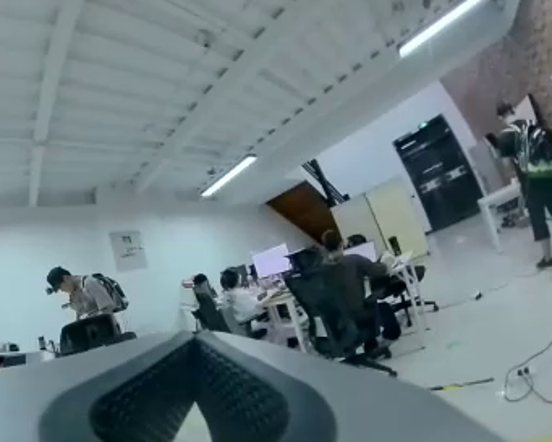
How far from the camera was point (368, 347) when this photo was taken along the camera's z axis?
6.843ft

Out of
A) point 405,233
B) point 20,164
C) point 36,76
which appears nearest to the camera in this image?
point 36,76

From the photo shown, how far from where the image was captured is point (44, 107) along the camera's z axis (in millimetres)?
1211

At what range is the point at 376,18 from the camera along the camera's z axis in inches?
85.84

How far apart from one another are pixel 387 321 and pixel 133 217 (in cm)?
351.1

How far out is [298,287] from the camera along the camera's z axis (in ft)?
6.194

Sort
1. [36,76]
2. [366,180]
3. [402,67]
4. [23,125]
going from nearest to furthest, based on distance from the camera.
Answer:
[36,76] → [23,125] → [402,67] → [366,180]

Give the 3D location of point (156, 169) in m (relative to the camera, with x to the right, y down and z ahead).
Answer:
(-1.566, -0.710, 2.940)

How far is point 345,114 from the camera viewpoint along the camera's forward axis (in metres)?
3.644

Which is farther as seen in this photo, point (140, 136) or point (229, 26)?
point (140, 136)

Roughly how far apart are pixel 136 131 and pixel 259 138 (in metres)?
1.962

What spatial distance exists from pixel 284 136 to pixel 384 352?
9.850ft

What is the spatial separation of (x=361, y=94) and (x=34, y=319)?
525.6 cm

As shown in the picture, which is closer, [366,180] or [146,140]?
[146,140]

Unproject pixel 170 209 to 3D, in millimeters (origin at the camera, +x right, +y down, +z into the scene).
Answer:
(-1806, -200, 3964)

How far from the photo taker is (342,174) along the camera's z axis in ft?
25.351

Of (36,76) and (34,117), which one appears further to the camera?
(34,117)

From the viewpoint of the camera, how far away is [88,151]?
7.138 feet

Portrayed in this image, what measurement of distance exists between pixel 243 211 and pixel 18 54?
16.351 ft

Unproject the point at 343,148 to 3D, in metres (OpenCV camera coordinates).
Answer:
(2.196, -2.248, 7.823)

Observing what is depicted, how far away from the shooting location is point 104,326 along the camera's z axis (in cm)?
104.4

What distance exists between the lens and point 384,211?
18.696 feet

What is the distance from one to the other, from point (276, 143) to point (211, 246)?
215.2cm
